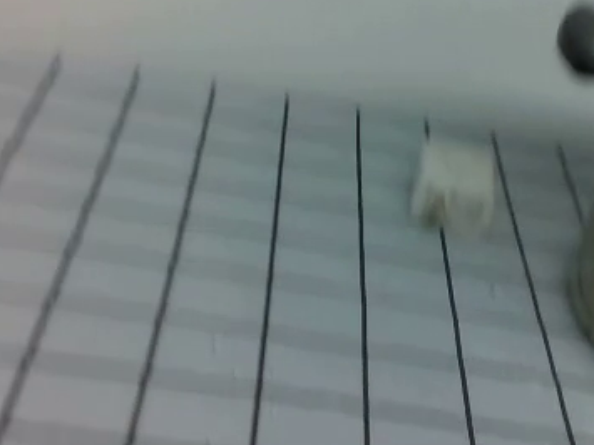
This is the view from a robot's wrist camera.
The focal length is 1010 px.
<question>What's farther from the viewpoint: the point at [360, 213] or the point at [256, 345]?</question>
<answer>The point at [360, 213] is more distant.</answer>
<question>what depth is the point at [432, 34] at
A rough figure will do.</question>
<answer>Depth: 0.68 meters.</answer>
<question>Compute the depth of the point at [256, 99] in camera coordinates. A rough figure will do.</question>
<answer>Around 0.70 meters.</answer>
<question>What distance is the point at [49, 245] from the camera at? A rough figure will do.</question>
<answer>About 0.52 meters.</answer>
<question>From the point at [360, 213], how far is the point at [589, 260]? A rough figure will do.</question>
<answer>Best guess: 0.14 meters.</answer>
